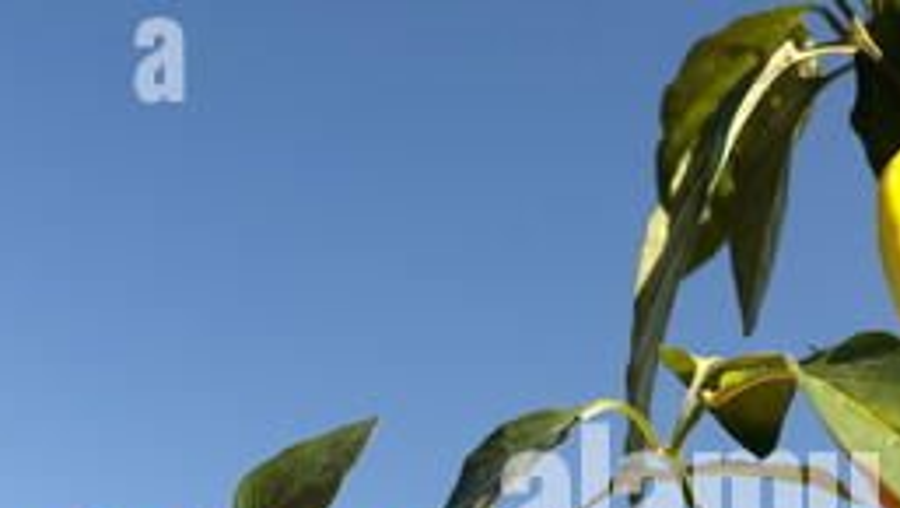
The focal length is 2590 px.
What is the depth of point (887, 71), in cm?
75.1
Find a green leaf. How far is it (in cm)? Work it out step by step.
Pixel: (695, 176)
Opposite edges: (628, 446), (751, 15)
Apparent size = √((751 − 628)² + (446 − 15)²) = 448 px
Physical size ≈ 13.5 cm
Depth = focal length × physical size / apparent size = 2590 × 13.5 / 448 = 78.0 cm
